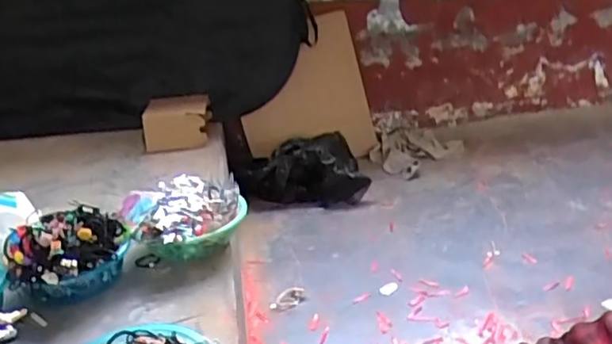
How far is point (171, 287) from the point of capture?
48.48 inches

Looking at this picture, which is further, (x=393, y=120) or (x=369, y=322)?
(x=393, y=120)

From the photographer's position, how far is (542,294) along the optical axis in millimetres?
1330

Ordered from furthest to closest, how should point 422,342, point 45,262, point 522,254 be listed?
point 522,254 > point 422,342 > point 45,262

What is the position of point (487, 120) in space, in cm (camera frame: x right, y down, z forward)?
(67.3, -18.9, 225.5)

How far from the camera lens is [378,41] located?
2.047m

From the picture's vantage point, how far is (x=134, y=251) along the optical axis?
1.199 m

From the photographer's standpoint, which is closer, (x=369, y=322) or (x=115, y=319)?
(x=115, y=319)

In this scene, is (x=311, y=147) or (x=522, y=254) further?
(x=311, y=147)

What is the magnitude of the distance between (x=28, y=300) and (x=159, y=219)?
0.270 meters

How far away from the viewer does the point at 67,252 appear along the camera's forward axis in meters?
1.070

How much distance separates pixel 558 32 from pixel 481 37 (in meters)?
0.298

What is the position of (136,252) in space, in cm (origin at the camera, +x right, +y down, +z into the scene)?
(-33.5, 15.9, 120.5)

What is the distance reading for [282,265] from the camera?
1.604 metres

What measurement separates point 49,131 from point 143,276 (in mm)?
1365

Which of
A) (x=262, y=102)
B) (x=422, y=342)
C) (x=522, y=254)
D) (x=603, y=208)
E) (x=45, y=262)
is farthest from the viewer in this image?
(x=262, y=102)

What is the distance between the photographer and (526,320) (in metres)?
1.259

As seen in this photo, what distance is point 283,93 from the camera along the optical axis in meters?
2.175

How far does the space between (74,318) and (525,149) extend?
159.3 cm

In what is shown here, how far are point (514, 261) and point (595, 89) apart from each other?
4.069 ft

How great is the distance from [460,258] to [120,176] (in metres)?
0.977

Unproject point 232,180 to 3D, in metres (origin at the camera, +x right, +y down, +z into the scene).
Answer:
(-0.161, 0.018, 1.337)

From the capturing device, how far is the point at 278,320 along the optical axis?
135.4 centimetres
